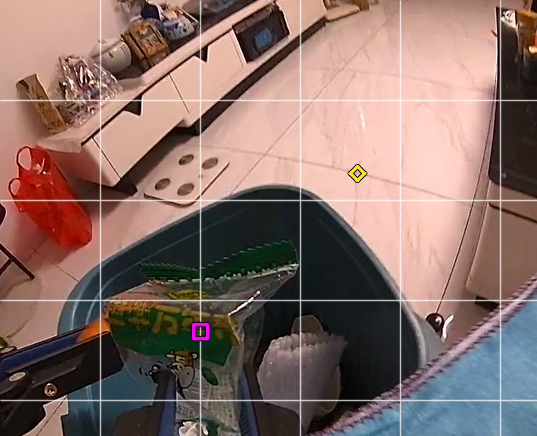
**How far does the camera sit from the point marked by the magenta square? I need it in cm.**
Roughly 10.4 cm.

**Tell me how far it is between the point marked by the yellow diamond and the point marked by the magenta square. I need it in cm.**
They're about 122.7 cm apart.

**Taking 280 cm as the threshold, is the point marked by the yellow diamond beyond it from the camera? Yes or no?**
No

